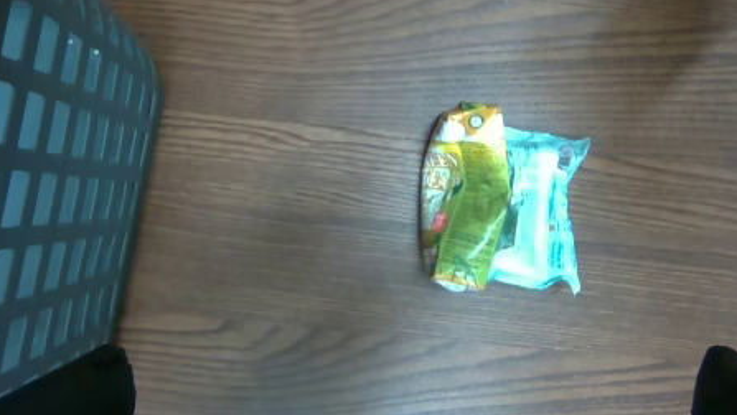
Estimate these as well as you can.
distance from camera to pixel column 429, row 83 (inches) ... 17
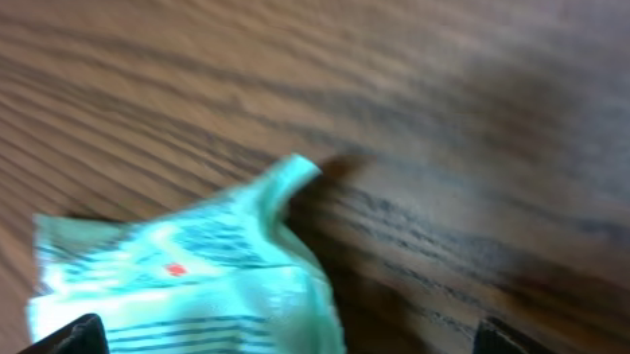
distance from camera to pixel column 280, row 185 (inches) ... 5
